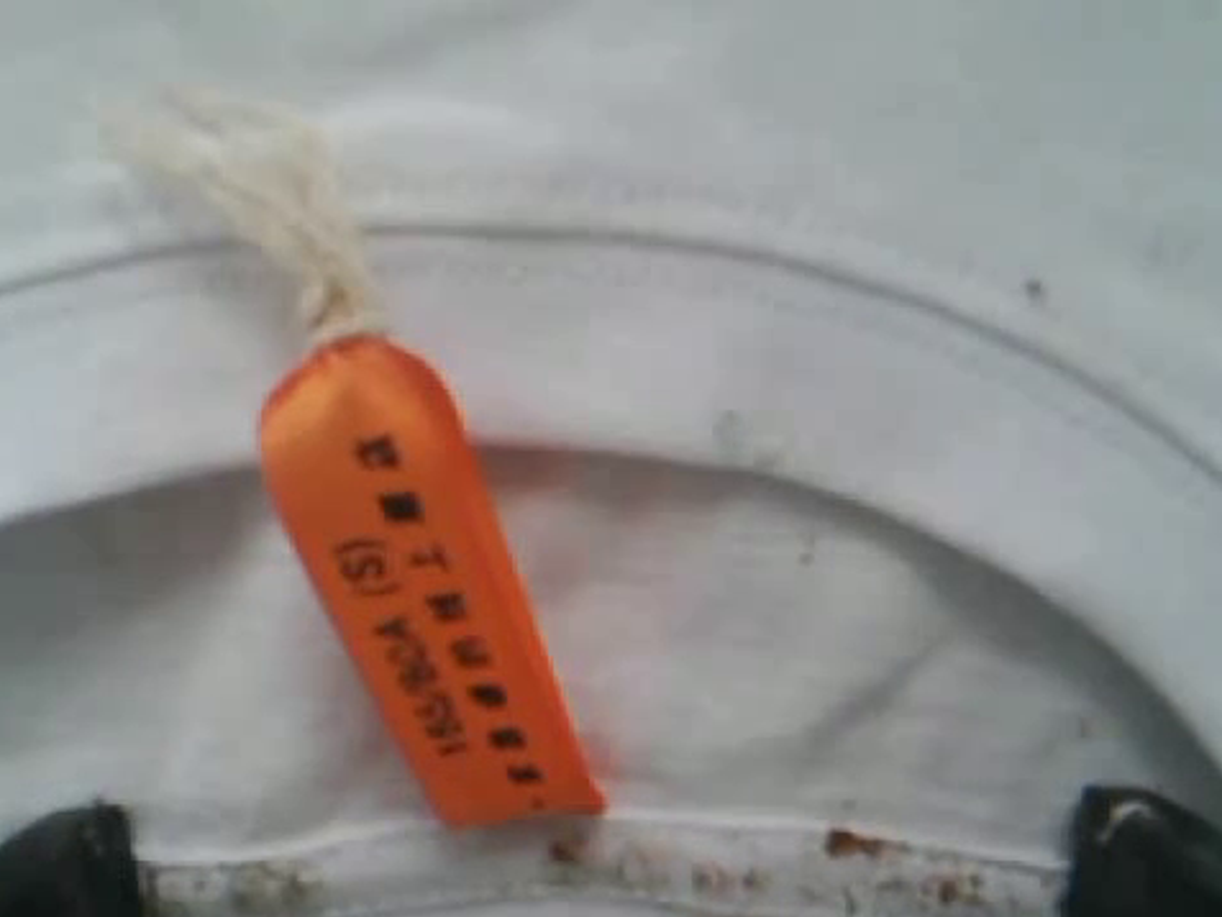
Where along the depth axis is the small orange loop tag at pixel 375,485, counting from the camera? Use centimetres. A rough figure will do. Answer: From the viewpoint of this photo, the small orange loop tag at pixel 375,485 is 9 cm away.
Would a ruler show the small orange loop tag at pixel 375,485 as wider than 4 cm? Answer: no
